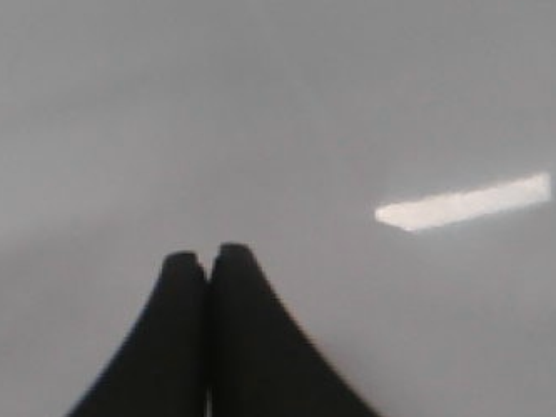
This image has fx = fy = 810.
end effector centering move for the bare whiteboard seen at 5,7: Left by 1.9 in / up by 0.8 in.
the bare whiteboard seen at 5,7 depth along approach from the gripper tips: 3.7 in.
